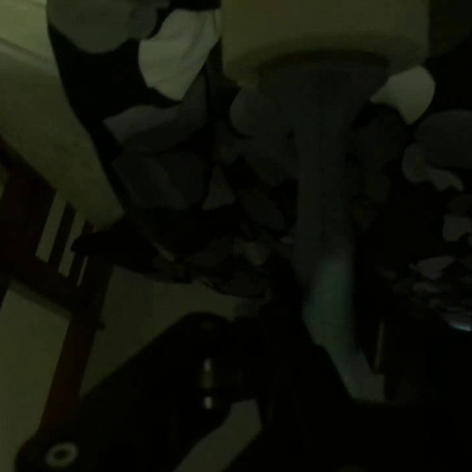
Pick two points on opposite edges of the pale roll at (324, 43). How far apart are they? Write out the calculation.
Actual size: about 6.0 cm
Opposite edges: (222, 43), (430, 43)
Size in the image = 430 - 222 = 208 px
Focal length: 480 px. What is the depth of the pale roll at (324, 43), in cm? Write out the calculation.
Depth = focal length * actual size / size in the image = 480 * 6.0 / 208 = 13.8 cm
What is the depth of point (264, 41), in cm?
13.3
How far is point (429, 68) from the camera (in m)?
0.393
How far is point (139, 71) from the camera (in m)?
0.317
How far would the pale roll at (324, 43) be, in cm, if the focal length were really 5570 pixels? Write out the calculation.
Depth = focal length * actual size / size in the image = 5570 * 6.0 / 208 = 160.7 cm
